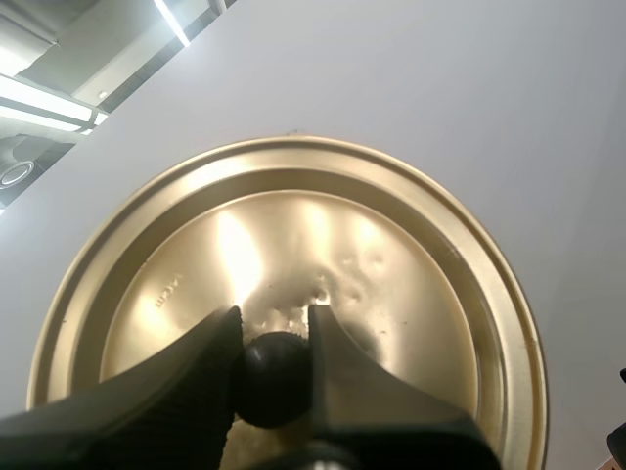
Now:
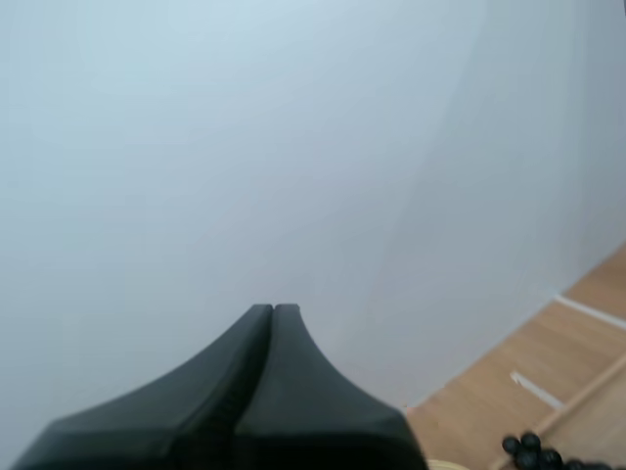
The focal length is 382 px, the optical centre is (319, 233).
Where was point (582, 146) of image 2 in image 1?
out of view
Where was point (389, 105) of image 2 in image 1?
[534, 164]
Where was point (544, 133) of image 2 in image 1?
out of view
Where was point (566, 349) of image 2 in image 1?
out of view
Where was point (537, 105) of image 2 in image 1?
out of view
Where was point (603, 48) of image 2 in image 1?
out of view
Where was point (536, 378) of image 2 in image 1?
out of view
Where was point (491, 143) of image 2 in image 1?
out of view
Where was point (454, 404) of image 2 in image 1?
out of view
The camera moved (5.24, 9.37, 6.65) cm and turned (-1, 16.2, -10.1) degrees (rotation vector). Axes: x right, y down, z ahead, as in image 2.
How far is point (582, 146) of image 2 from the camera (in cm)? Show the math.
Match in image 1: out of view, so can't triangulate
Estimated depth ≈ 58.4 cm
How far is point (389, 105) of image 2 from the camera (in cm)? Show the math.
Match in image 1: (534, 164)
Lens distortion: small
Without the rotation = (534, 164) rotated by (1, -16.2, 10.1) degrees = (417, 191)
Disparity in y = 191 − 105 = 86 px
Pixels from centre = 191 − 233 = -42 px
Depth = (focal length × move down − pixels from centre × move ahead) / disparity = (382 × 9.37 − (-42) × 6.65) / 86 = (3579.34 − (-279.3)) / 86 = 3858.64 / 86 = 44.9 cm
